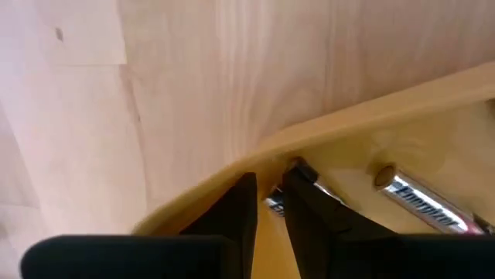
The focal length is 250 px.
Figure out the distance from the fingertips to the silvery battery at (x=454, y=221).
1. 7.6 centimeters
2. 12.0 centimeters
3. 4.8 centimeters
1
